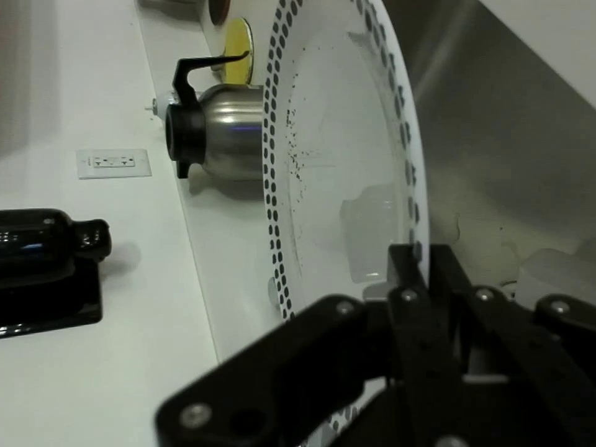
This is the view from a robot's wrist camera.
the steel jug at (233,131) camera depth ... 72.0 cm
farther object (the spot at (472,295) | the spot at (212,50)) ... the spot at (212,50)
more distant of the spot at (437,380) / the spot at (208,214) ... the spot at (208,214)
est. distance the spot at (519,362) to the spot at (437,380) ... 1.9 cm
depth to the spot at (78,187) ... 78.6 cm
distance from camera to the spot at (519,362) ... 8.9 cm
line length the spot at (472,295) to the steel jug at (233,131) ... 63.5 cm
